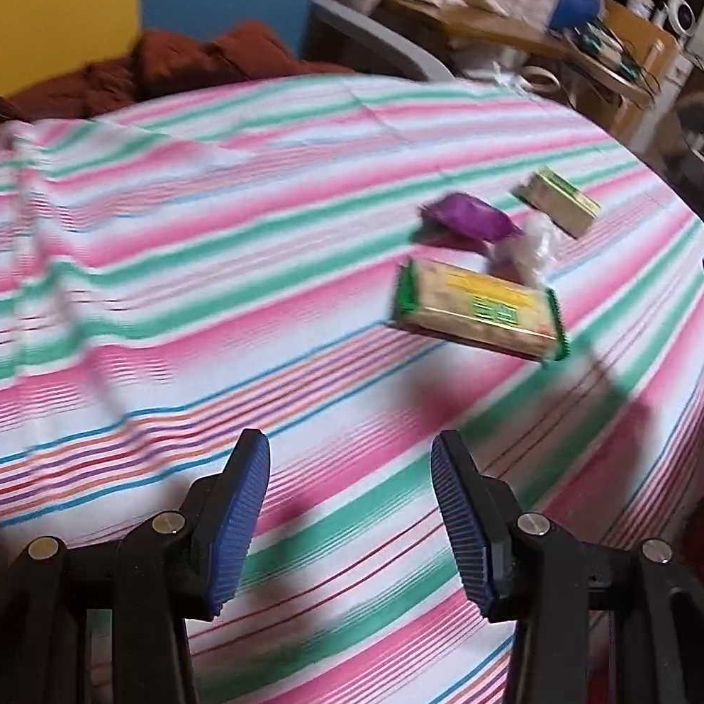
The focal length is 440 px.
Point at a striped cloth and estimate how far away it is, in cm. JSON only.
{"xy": [152, 280], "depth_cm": 23.6}
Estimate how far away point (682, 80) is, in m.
1.452
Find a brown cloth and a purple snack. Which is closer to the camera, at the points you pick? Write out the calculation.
Brown cloth: at (164, 62), depth ≈ 49.6 cm
Purple snack: at (459, 213), depth ≈ 28.4 cm
Comparison: 28.4 < 49.6
Closer to the camera: purple snack
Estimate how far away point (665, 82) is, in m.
1.398
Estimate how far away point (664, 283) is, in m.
0.348
